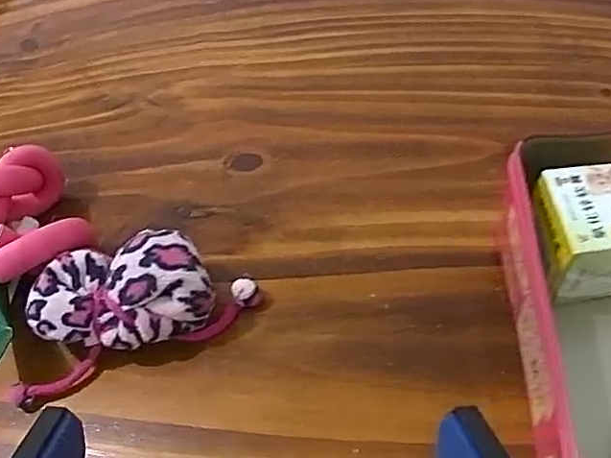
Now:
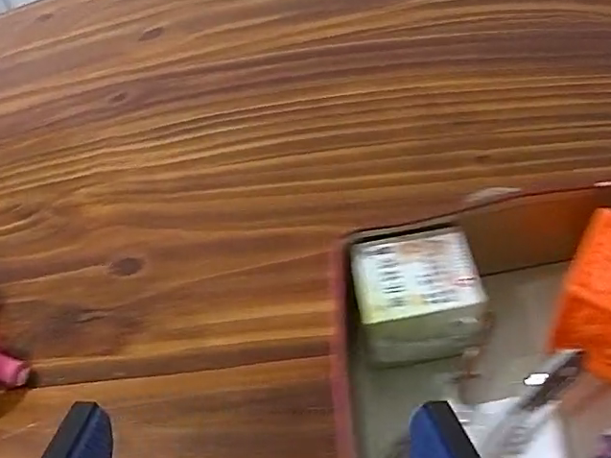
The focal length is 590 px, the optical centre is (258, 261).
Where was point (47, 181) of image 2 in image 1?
[138, 73]
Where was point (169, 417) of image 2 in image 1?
[308, 323]
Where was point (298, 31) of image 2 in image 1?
out of view
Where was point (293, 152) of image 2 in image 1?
[418, 62]
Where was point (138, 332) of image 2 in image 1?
[264, 231]
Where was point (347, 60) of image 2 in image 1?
out of view
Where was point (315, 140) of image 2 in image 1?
[438, 53]
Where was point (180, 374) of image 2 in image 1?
[318, 278]
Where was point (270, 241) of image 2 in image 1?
[405, 147]
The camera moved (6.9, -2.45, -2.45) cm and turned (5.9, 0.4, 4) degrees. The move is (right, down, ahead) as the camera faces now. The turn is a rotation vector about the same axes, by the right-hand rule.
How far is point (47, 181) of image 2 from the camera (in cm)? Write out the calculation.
In image 1: (138, 73)
Lens distortion: too large to triangulate
Estimated depth ≈ 44.3 cm
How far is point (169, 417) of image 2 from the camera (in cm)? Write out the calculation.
In image 1: (308, 323)
Lens distortion: small
Without the rotation = (308, 323) rotated by (-5.9, -0.4, -4) degrees = (311, 382)
Shift in x = 311 − 169 = 142 px
Pixels from centre = 311 − 258 = 53 px
Depth = (focal length × move right − pixels from centre × move ahead) / shift = (590 × 6.9 − 53 × (-2.45)) / 142 = (4071 − (-129.85)) / 142 = 4200.85 / 142 = 29.6 cm
